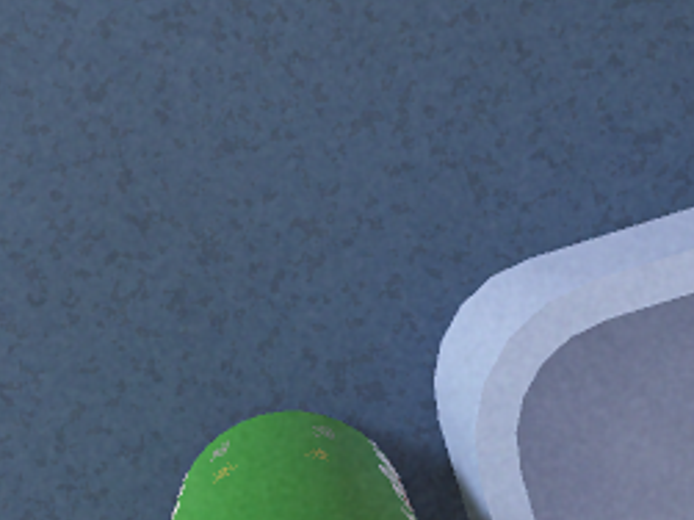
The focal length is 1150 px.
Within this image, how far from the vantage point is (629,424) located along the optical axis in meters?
0.262

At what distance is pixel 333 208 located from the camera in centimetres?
25.8

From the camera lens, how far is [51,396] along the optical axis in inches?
10.10

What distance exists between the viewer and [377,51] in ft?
0.839

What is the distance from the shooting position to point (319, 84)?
25.5 centimetres

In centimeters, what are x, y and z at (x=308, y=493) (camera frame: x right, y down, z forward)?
(-0.6, 3.9, 18.8)

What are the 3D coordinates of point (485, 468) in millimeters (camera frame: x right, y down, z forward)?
(25, 38, 209)

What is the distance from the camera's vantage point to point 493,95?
25.8 cm

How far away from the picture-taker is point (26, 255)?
254mm

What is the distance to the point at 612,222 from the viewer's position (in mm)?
262

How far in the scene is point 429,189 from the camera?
10.18 inches
